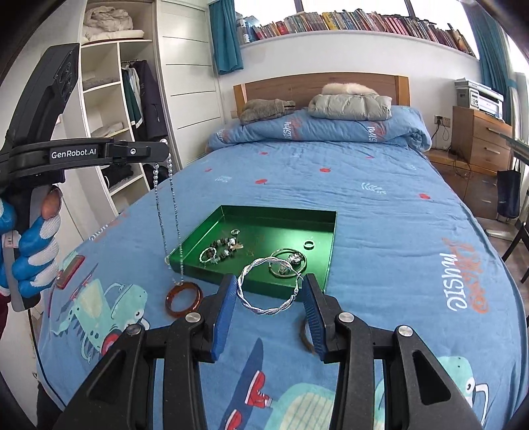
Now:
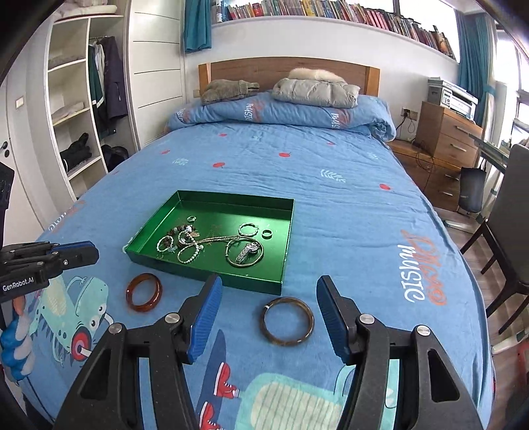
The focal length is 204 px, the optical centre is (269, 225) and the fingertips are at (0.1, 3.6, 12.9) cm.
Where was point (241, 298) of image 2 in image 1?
[283, 307]
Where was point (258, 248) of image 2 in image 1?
[301, 259]
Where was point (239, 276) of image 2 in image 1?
[281, 286]
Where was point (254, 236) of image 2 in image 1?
[297, 248]
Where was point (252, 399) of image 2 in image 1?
[284, 409]
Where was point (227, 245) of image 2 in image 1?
[271, 257]
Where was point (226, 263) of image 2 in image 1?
[269, 273]
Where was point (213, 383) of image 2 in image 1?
[245, 391]
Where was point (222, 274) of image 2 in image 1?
[264, 283]
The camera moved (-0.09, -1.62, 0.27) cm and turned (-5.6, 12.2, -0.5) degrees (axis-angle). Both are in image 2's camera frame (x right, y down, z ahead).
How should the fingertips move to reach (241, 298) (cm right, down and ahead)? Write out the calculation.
Same point in image 1: (283, 307)
Lens distortion: too large to triangulate
Depth by eye ≈ 29.1 cm
Right of the camera ≈ -4.2 cm
Down from the camera ≈ 10.9 cm
From the fingertips = (right, down, depth) - fingertips = (-4.2, 10.9, 29.1) - (0.1, 3.6, 12.9) = (-4.3, 7.3, 16.2) cm
Between the fingers? no
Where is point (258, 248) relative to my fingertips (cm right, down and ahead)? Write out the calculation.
Same point in image 1: (301, 259)
Lens distortion: small
Without the rotation = (301, 259) rotated by (5.6, -12.2, 0.5) degrees = (257, 239)
Disparity in y = 239 - 248 = -9 px, too small to triangulate
Depth by eye ≈ 36.3 cm
Right of the camera = (x - centre x) × depth / focal length = (258 - 269) × 36.3 / 204 = -2.0 cm
Down from the camera = (y - centre y) × depth / focal length = (248 - 225) × 36.3 / 204 = 4.1 cm
From the fingertips = (right, down, depth) - fingertips = (-2.0, 4.1, 36.3) - (0.1, 3.6, 12.9) = (-2.1, 0.5, 23.4) cm
Between the fingers? no
